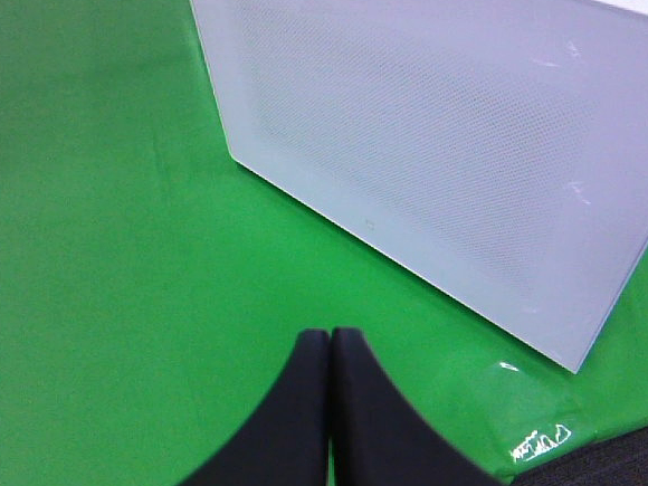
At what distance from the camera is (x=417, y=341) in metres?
0.395

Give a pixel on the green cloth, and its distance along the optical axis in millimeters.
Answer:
(98,264), 466 millimeters

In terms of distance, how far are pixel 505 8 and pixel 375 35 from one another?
0.267ft

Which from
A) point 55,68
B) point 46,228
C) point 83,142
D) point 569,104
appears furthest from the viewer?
point 55,68

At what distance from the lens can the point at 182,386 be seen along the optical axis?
389 millimetres

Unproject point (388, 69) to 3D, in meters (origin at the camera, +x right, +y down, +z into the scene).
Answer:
(0.037, -0.099, 0.312)

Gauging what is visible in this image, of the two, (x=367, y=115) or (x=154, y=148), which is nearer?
(x=367, y=115)

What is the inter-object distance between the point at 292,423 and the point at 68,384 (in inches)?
14.51

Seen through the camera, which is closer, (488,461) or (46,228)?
(488,461)

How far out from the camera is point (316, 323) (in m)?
0.410

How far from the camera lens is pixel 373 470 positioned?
6.9cm

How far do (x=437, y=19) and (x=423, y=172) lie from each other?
100 millimetres

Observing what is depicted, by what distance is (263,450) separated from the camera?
0.243ft

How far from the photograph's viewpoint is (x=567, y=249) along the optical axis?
29.7 cm

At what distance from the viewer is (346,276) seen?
43.6 cm

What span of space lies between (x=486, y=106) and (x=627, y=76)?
71 mm

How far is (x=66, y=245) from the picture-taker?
0.483 metres

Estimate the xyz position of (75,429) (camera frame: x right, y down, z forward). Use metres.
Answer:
(-0.165, 0.124, 0.375)
